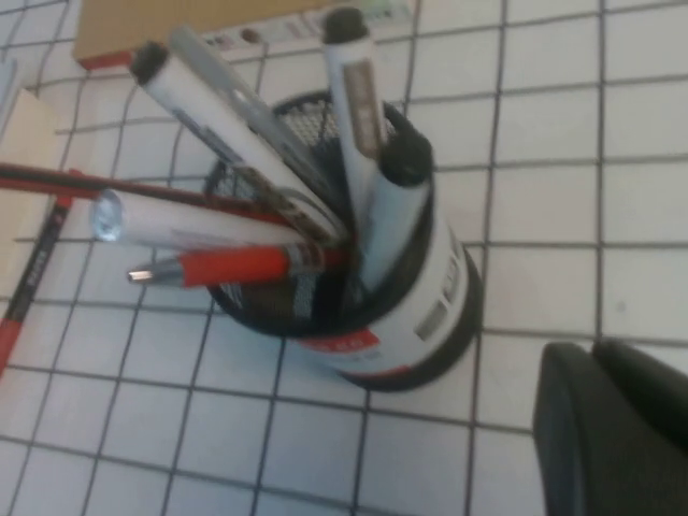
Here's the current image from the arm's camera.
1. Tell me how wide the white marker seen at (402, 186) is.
0.014m
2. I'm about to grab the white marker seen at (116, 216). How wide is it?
0.014m
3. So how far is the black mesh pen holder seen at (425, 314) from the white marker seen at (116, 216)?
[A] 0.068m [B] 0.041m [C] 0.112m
C
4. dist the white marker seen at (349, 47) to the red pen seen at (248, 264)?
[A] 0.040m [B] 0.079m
B
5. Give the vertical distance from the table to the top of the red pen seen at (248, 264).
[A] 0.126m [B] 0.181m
A
